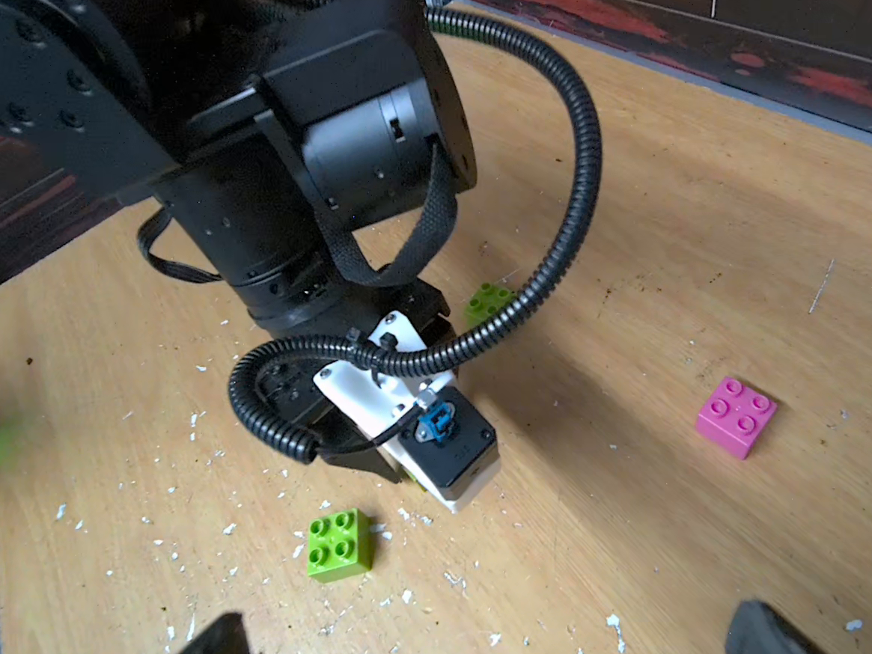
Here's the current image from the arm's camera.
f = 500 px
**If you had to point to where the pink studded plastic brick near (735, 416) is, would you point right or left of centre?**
right

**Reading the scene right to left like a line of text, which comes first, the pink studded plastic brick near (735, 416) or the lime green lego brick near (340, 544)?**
the pink studded plastic brick

